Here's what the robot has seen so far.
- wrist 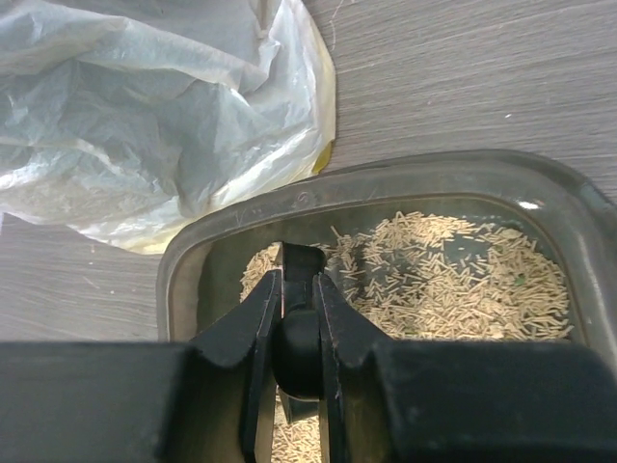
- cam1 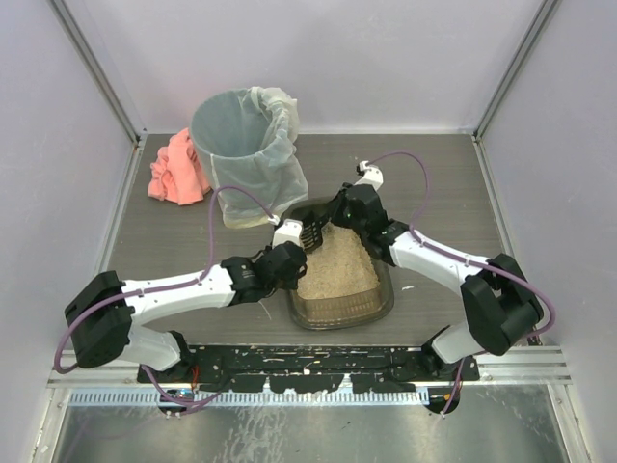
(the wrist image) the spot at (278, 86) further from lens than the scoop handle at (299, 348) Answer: Yes
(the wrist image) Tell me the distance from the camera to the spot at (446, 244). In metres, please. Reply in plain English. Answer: Somewhere near 0.25 meters.
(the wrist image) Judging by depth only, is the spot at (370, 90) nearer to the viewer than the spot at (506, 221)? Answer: No
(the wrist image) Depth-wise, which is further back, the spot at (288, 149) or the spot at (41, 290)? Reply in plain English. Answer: Farther: the spot at (41, 290)
